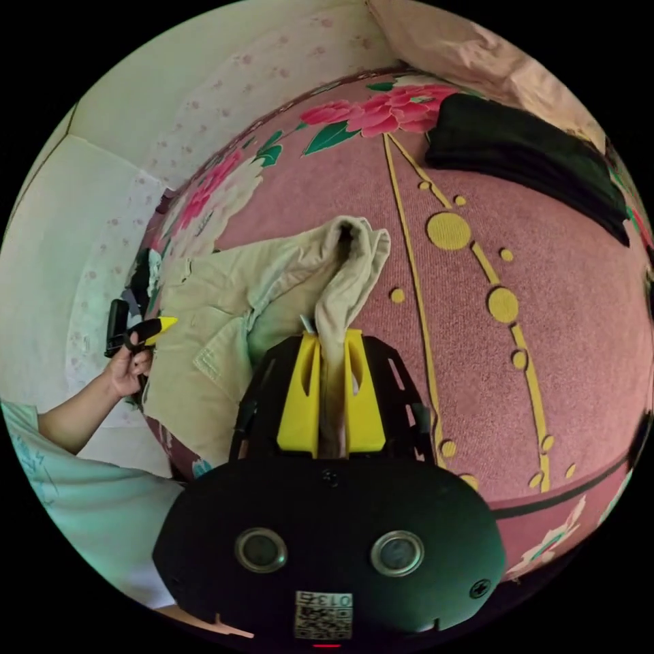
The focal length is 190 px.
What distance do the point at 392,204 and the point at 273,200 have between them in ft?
0.93

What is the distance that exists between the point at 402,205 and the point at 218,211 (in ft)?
2.03

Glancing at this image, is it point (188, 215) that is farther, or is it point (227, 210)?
point (188, 215)

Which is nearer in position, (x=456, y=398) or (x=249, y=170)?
(x=456, y=398)

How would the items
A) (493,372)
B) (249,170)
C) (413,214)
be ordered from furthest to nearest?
1. (249,170)
2. (413,214)
3. (493,372)

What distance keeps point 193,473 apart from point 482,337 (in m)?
0.63

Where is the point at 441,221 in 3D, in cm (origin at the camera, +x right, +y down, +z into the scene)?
(14.1, -13.8, 19.0)

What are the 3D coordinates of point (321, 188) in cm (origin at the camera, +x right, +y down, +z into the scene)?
(-1.2, -27.4, 30.3)

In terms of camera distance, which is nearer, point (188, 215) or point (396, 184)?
point (396, 184)

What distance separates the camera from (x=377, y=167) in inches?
10.05

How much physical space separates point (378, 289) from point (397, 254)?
5.1 cm

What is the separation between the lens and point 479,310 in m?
0.16

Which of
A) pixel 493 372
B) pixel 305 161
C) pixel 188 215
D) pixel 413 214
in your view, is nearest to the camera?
pixel 493 372

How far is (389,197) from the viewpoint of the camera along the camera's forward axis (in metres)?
0.23

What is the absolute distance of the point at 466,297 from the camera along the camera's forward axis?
0.544ft

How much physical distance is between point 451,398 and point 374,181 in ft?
1.08

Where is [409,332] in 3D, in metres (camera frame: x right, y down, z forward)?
(0.084, 0.000, 0.189)

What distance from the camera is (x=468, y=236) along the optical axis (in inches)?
6.77

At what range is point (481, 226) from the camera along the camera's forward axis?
16.4 centimetres

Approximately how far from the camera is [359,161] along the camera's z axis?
0.913 ft

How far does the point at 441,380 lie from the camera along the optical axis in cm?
16.5

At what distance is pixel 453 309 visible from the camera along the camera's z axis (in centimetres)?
17.1

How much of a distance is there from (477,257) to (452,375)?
134 mm
